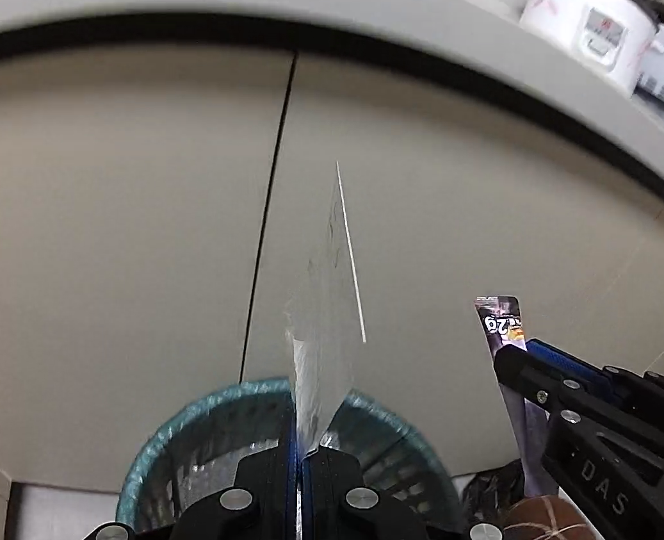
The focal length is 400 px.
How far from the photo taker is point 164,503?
0.274 m

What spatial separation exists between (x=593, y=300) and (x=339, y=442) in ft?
1.070

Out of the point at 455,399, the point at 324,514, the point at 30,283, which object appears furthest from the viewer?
the point at 455,399

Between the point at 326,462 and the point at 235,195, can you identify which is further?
the point at 235,195

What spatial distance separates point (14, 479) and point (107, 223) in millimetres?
633

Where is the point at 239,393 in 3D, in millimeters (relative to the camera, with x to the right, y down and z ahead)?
(-80, 106, 322)

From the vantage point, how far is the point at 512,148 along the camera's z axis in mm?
241

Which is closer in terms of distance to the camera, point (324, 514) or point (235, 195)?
point (324, 514)

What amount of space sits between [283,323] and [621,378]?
0.250 meters

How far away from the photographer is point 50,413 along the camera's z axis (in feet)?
1.138

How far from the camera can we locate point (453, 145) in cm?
23.6

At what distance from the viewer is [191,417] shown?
0.949 feet

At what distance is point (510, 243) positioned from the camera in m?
0.298

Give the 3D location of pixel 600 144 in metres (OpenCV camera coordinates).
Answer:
(0.205, -0.103, 0.239)

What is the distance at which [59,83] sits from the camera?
6.20 inches

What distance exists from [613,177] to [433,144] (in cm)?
17.8

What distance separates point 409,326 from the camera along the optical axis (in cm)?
34.5
